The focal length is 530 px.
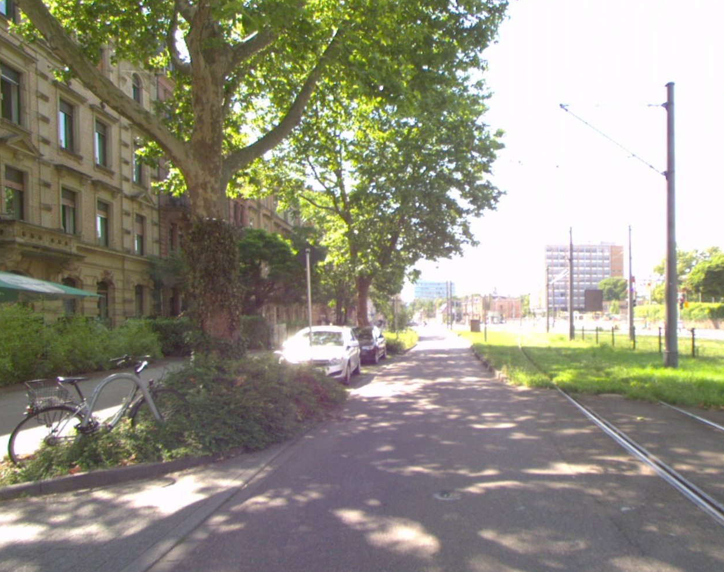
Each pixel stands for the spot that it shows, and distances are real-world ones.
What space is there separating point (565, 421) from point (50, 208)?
2247 centimetres

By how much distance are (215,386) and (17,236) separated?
1579 centimetres

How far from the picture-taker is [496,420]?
27.5ft

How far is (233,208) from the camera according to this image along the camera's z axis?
43139 millimetres

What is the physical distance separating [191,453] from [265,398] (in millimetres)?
1679

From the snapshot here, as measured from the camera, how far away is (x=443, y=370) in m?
17.2

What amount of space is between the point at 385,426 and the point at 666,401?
16.6ft

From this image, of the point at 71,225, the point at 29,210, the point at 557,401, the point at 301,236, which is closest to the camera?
the point at 557,401

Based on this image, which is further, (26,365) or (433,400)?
(26,365)

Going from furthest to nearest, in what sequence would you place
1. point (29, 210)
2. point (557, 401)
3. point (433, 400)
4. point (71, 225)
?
1. point (71, 225)
2. point (29, 210)
3. point (433, 400)
4. point (557, 401)

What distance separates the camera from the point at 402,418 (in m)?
9.02

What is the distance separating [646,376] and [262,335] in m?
21.3

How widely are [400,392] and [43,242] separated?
1595 cm

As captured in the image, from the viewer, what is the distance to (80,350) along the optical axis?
15233mm

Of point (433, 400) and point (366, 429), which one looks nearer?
point (366, 429)

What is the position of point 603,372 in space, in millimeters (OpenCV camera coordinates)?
(6746, 2363, 13689)

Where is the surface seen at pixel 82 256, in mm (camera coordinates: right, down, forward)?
(-12004, -1173, 25362)

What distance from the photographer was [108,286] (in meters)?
27.4

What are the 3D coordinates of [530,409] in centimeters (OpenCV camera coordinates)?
(314, 225, 921)

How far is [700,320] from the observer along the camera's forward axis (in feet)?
179

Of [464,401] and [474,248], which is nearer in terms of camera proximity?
[464,401]

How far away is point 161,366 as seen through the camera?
19.1 m

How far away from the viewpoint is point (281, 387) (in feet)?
27.6
